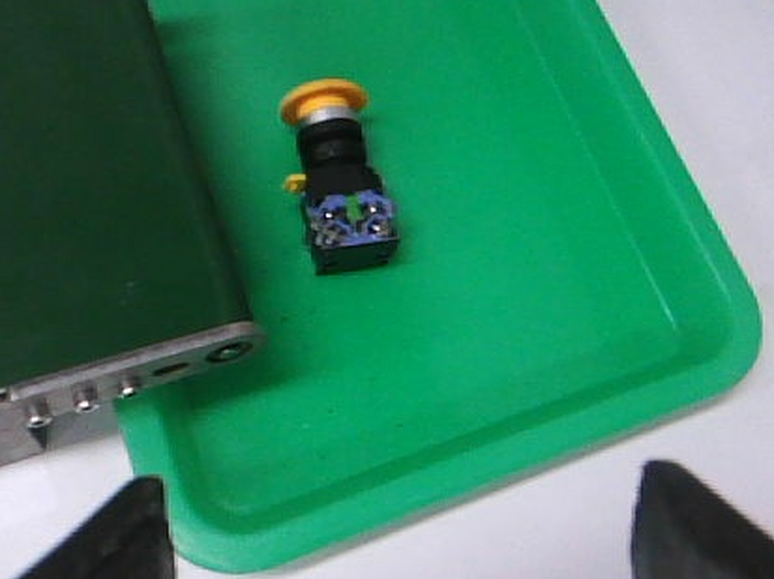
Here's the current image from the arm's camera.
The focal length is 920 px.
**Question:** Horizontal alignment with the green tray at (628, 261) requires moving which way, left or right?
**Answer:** Right.

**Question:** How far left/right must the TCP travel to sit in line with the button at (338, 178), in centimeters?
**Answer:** Left by 2.9 cm.

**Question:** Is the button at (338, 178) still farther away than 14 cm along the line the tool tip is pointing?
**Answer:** Yes.

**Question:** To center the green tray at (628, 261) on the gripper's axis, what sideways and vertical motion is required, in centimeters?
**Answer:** Right by 10.1 cm; down by 6.7 cm.

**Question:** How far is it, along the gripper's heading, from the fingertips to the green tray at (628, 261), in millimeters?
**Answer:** 305 mm.

